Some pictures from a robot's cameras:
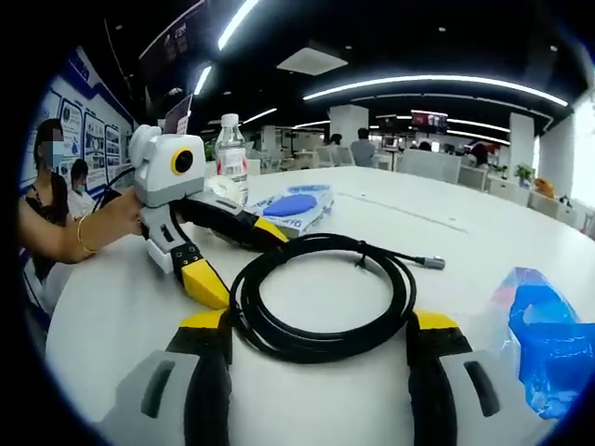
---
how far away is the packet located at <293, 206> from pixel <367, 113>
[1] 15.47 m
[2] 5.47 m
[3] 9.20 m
[2]
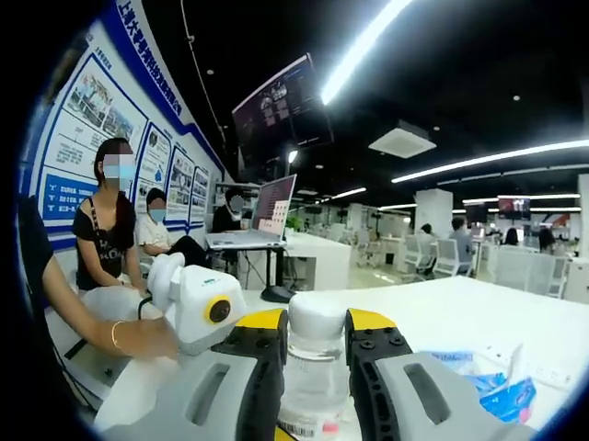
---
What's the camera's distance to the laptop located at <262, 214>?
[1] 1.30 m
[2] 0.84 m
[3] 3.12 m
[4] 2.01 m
[2]
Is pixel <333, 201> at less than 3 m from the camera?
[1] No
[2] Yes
[1]
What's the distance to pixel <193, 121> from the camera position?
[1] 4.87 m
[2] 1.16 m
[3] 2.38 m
[3]
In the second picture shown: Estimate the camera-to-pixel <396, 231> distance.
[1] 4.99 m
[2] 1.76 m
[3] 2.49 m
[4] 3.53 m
[1]
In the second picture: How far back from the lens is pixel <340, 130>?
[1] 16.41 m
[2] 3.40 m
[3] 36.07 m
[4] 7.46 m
[2]
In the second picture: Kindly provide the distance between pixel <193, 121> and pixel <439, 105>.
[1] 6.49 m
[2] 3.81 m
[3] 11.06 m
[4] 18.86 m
[2]
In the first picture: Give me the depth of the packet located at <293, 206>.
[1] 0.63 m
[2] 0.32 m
[2]
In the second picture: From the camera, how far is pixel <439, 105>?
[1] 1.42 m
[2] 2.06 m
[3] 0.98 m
[2]
